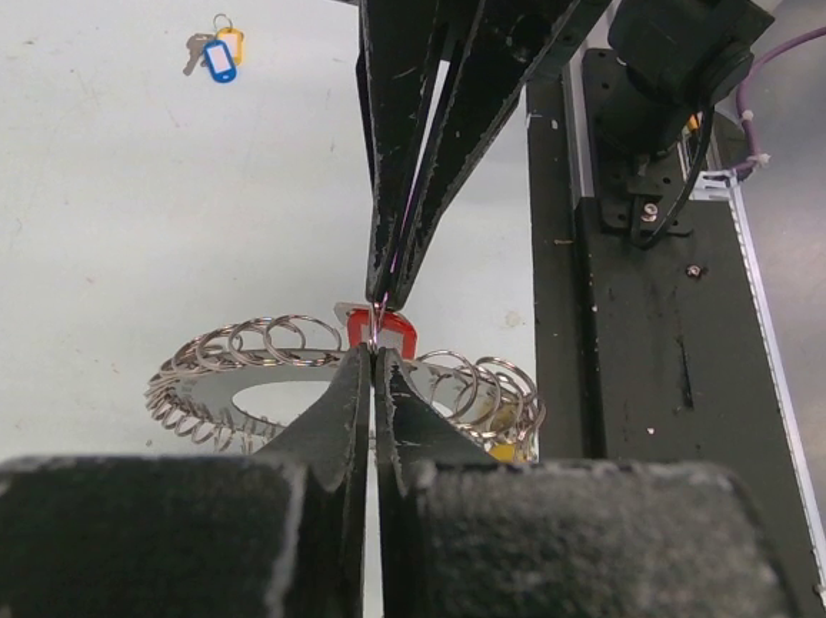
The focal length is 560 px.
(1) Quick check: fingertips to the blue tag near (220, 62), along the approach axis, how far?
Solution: 40.5 cm
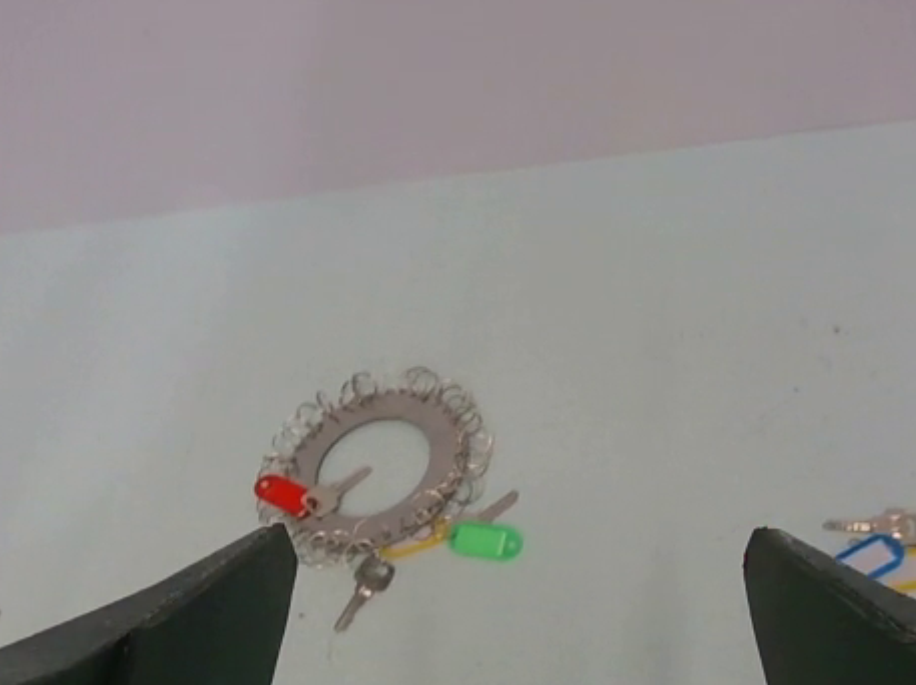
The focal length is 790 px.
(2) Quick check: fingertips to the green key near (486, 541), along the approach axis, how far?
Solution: 19.5 cm
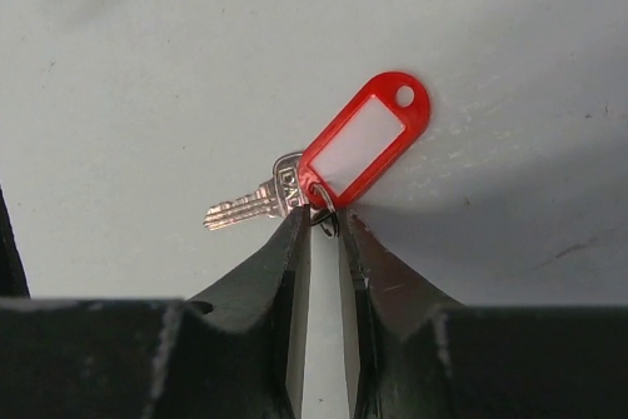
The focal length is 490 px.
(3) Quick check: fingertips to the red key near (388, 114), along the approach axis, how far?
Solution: 2.1 cm
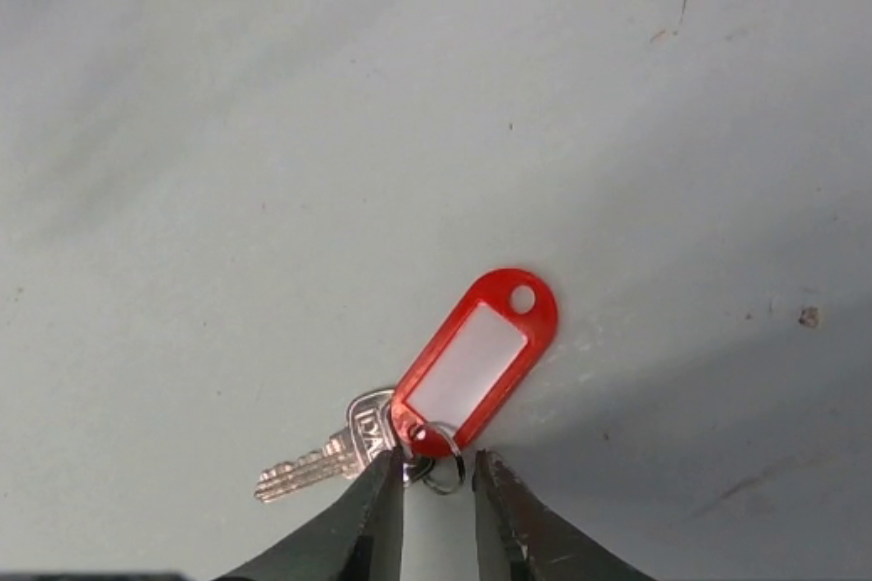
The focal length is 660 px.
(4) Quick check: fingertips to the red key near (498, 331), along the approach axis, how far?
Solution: 2.4 cm
